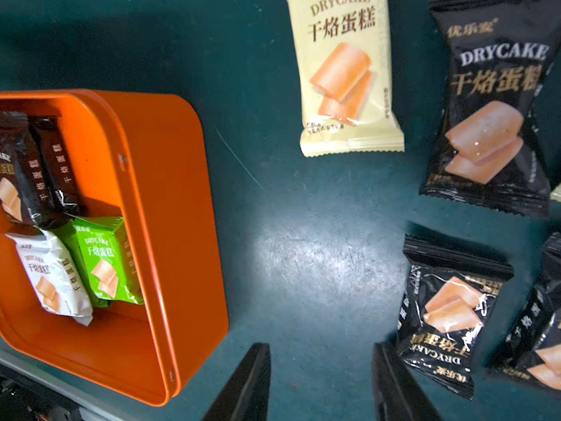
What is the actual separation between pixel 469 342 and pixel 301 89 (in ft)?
0.51

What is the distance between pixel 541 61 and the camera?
0.09 meters

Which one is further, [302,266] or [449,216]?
[302,266]

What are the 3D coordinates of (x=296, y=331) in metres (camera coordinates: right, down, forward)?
(0.013, 0.085, 0.202)

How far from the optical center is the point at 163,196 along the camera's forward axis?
16.1 cm

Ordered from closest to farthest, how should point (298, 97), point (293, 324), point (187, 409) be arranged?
1. point (298, 97)
2. point (293, 324)
3. point (187, 409)

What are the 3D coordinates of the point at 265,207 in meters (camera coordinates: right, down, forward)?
(-0.009, -0.002, 0.182)

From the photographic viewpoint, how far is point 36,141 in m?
0.23

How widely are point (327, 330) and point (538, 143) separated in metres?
0.16

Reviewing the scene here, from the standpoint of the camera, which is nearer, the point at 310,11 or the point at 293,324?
the point at 310,11

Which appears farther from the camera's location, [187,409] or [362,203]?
[187,409]

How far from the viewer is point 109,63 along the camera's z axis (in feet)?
0.67

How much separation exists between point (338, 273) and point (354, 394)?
0.315 ft

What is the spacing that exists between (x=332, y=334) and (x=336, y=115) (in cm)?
14.0

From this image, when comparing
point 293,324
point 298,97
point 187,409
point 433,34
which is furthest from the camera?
point 187,409

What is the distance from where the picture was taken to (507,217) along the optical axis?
4.81 inches

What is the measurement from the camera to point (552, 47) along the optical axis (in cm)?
8.4

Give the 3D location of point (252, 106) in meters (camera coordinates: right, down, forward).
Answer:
(-0.016, -0.059, 0.165)

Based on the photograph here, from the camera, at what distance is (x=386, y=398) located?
0.07 metres

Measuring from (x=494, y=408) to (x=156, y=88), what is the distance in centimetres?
29.3

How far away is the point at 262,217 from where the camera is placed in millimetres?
186

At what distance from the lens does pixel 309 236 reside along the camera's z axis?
17.4cm

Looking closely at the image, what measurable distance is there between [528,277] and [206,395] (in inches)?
11.21
